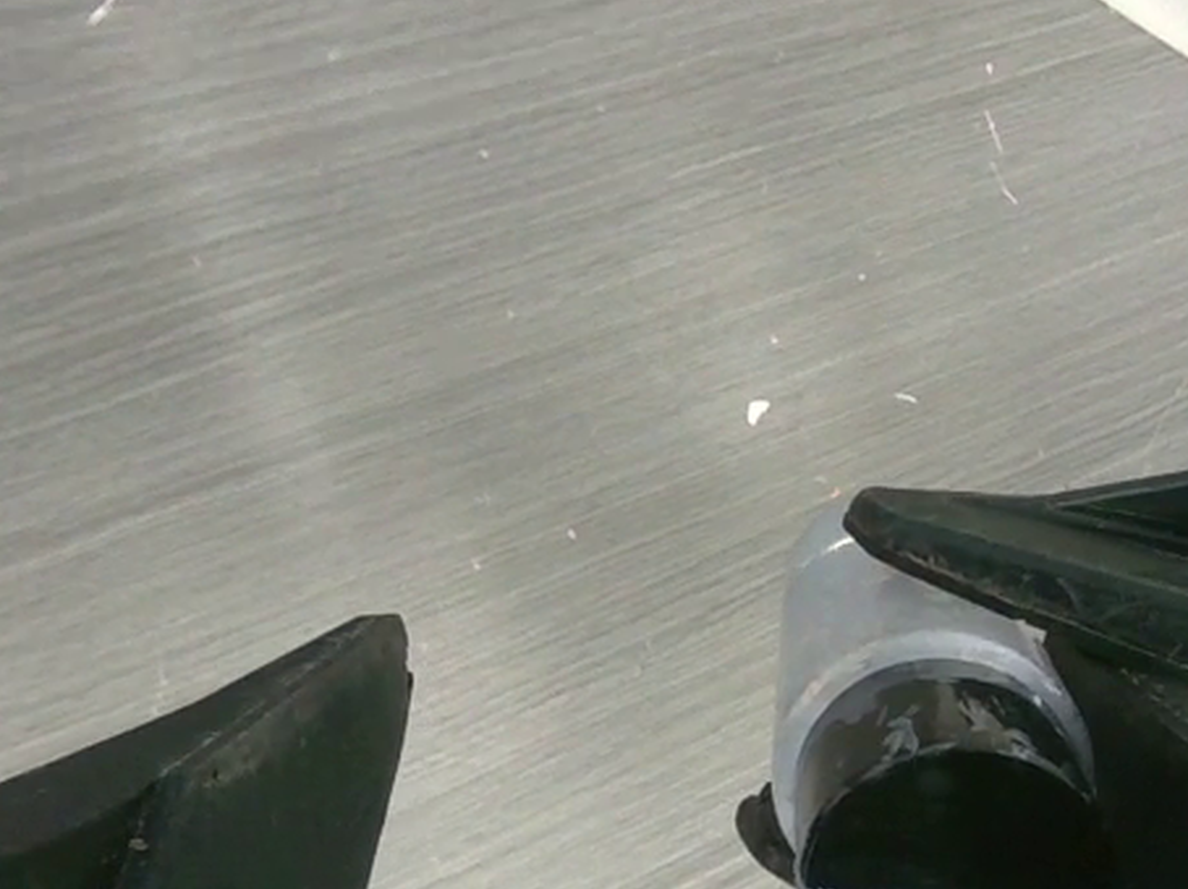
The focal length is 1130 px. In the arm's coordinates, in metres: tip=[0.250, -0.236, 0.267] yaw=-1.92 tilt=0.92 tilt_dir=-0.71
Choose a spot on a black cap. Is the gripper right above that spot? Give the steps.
Black cap: pixel (948, 869)
Going straight down, the gripper lands at: (721, 639)
Gap right in the image ≈ -0.001 m
Gap up in the image ≈ -0.014 m
Image right, in the arm's axes = (cos(yaw), sin(yaw)) = (cos(-1.92), sin(-1.92)) = (-0.342, -0.940)
Image up, in the arm's axes = (-sin(yaw), cos(yaw)) = (0.940, -0.342)
Move = gap right × image right + gap up × image up = -0.001 × (-0.342, -0.940) + (-0.014) × (0.940, -0.342) = (-0.013, 0.006) m
New position = tip + move = (0.250, -0.236) + (-0.013, 0.006) = (0.237, -0.230) m
Length of the move = √((-0.013)² + 0.006²) = 0.014 m
Lined up (within 0.02 m)? 0.014 < 0.02, so yes
